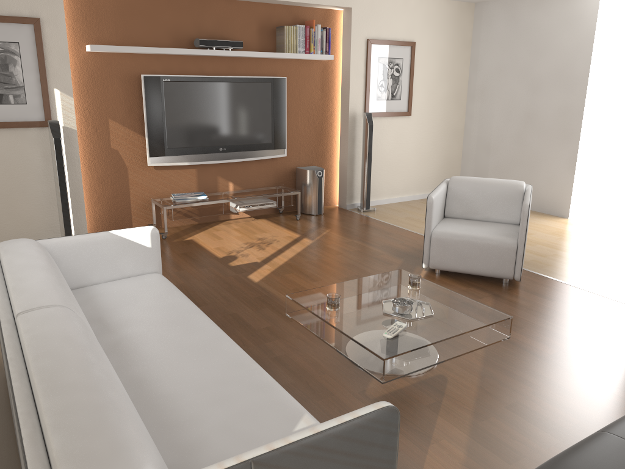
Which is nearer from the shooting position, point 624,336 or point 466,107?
point 624,336

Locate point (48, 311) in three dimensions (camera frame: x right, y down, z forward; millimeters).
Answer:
(-952, 276, 1952)

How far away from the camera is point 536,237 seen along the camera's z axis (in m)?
5.55

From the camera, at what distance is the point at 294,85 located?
6178 millimetres

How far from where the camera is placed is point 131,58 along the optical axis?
17.0 feet

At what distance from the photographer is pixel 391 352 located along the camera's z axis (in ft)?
8.27

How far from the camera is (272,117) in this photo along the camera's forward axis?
19.7ft

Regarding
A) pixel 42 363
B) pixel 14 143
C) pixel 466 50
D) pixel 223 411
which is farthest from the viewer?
pixel 466 50

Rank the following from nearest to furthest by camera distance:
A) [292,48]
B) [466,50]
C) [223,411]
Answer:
[223,411] < [292,48] < [466,50]

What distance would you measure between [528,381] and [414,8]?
199 inches

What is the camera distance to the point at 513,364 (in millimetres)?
3025

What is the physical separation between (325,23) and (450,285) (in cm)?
357

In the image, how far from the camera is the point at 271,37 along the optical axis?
589 centimetres

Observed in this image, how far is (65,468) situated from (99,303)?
179cm

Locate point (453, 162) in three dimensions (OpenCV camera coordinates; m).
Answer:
(1.96, -0.99, 7.50)

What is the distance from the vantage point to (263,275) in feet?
14.4

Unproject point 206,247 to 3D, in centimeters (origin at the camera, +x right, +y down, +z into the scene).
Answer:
(-100, 12, 510)

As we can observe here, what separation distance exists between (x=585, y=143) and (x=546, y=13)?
1.55m

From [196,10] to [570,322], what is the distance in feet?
14.4

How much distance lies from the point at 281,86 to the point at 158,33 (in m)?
1.41

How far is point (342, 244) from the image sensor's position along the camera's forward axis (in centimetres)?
522

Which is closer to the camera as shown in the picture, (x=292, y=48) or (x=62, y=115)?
(x=62, y=115)

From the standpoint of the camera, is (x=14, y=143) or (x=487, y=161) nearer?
(x=14, y=143)
